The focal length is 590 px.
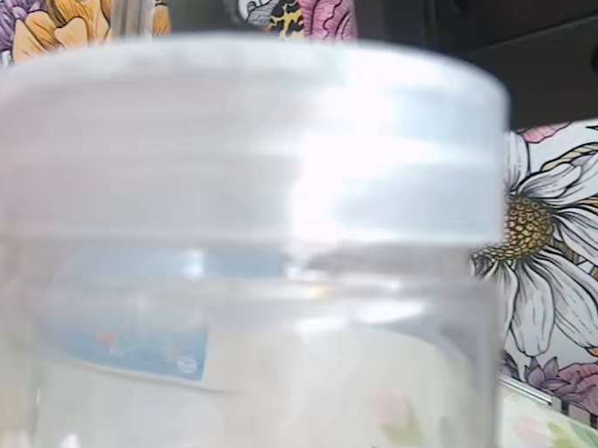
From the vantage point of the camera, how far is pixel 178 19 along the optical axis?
0.120m

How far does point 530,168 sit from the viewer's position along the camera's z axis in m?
0.688

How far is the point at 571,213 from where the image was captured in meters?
0.687

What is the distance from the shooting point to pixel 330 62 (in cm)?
5.3

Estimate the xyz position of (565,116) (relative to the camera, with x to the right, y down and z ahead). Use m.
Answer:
(0.058, -0.022, 0.141)

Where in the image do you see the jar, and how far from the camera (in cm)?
(228, 381), 5.5 cm

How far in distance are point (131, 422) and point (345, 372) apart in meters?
0.022

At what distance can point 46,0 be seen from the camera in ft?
2.193

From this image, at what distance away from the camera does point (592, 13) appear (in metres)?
0.133

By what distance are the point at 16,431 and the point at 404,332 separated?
0.139ft

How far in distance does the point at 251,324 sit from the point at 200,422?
10 millimetres

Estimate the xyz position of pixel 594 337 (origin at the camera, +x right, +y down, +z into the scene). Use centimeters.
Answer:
(33.3, 12.4, 71.8)

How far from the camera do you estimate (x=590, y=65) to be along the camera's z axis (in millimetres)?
134

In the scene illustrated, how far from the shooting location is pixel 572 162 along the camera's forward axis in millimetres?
670
